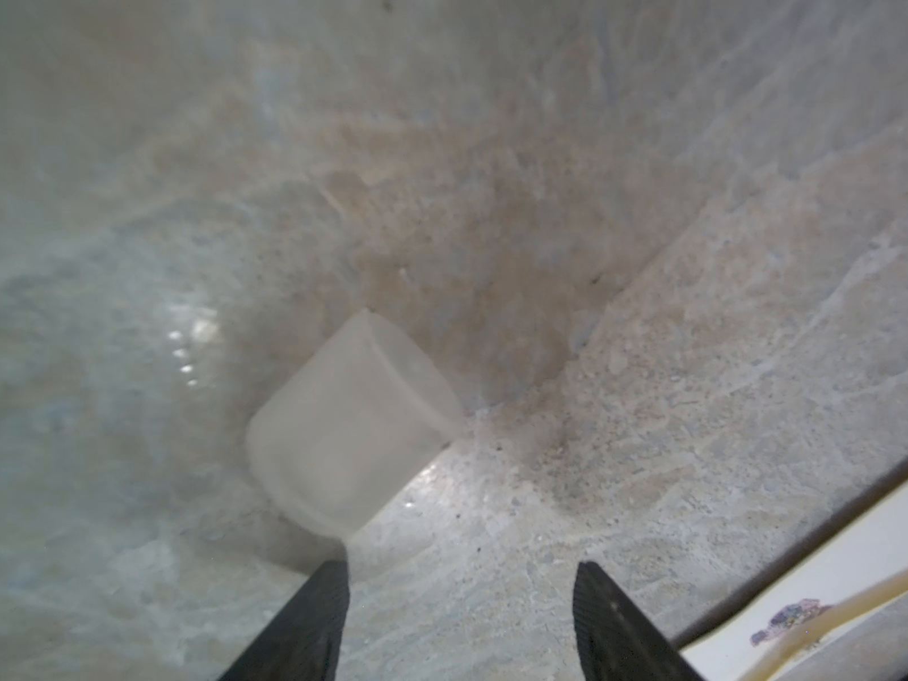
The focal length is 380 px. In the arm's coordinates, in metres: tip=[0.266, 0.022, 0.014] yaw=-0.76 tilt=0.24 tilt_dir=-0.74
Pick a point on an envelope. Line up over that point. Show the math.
Envelope: at (878, 531)
Where the gripper would land: (448, 545)
Offset right in the image ≈ 0.179 m
Offset up in the image ≈ -0.038 m (as if seen from straight overhead; perspective puts the point's pixel above the landing spot)
Image right, in the arm's axes = (cos(yaw), sin(yaw)) = (cos(-0.76), sin(-0.76)) = (0.725, -0.689)
Image up, in the arm's axes = (-sin(yaw), cos(yaw)) = (0.689, 0.725)
Move = offset right × image right + offset up × image up = 0.179 × (0.725, -0.689) + (-0.038) × (0.689, 0.725) = (0.104, -0.151) m
New position = tip + move = (0.266, 0.022) + (0.104, -0.151) = (0.370, -0.129) m
Length of the move = √(0.104² + (-0.151)²) = 0.183 m
Lined up before moving (within 0.02 m)? 0.183 ≥ 0.02, so no
